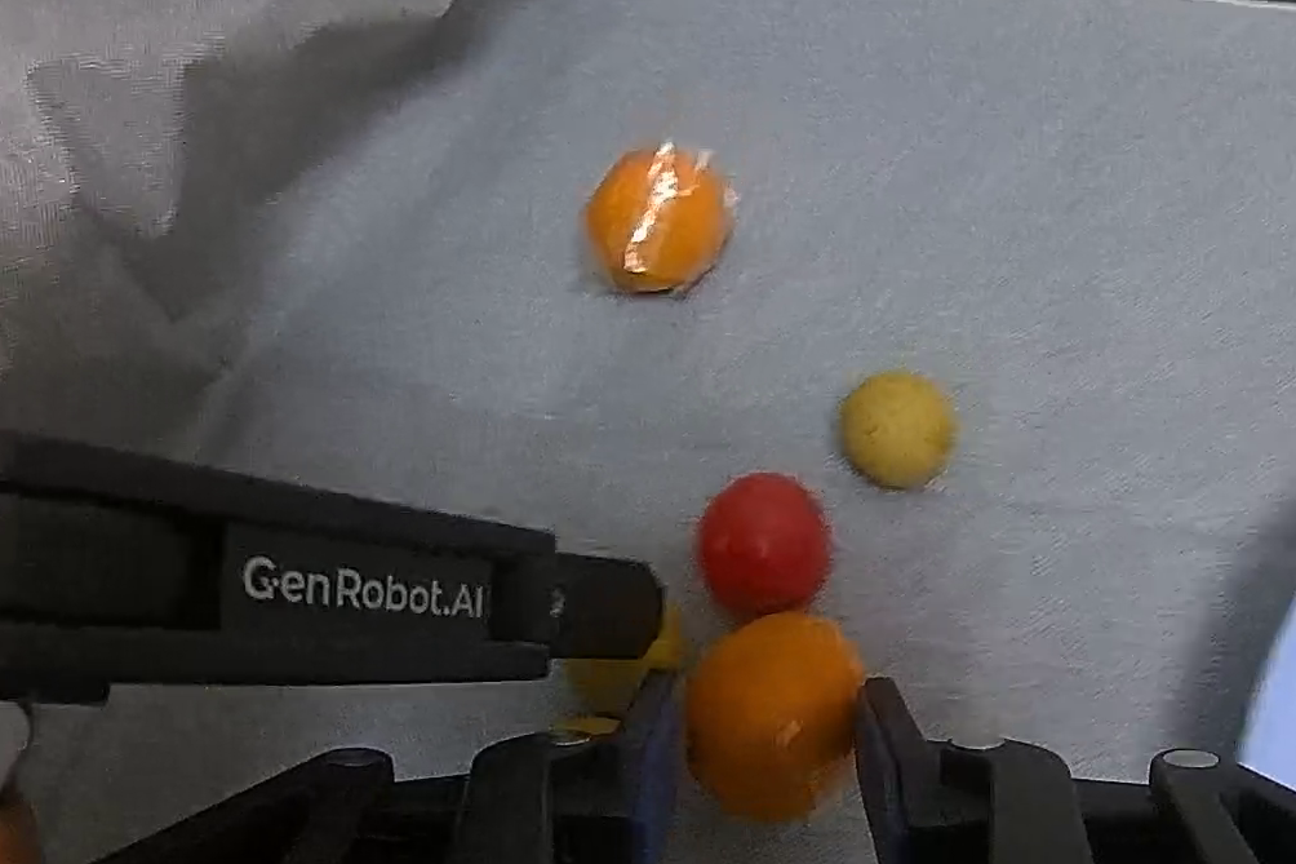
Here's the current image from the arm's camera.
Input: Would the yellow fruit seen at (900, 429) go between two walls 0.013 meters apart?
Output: nope
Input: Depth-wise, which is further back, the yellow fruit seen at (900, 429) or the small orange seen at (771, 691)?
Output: Looking at the yellow fruit seen at (900, 429) and the small orange seen at (771, 691), the one further back is the yellow fruit.
